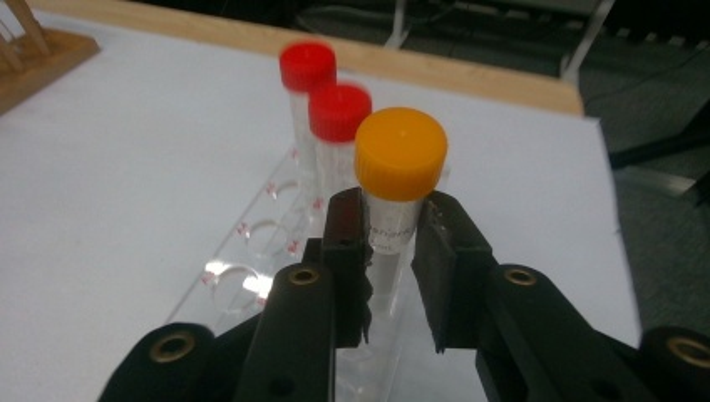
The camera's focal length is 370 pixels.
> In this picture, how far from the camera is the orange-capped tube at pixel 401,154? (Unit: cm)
6.6
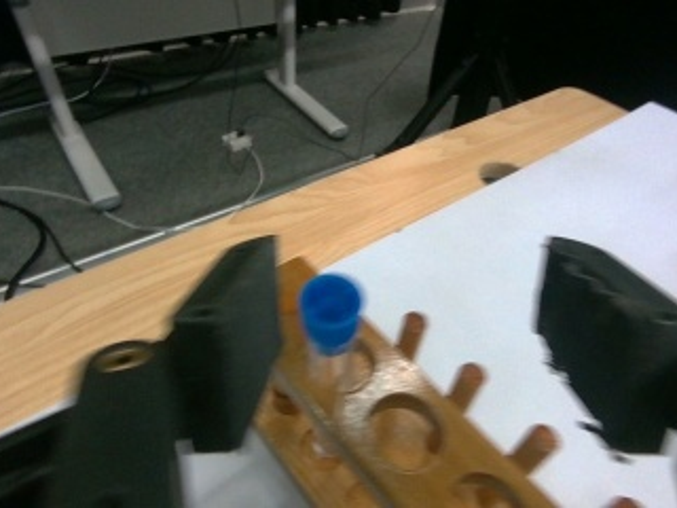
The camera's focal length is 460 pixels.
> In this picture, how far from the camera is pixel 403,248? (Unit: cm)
30.6
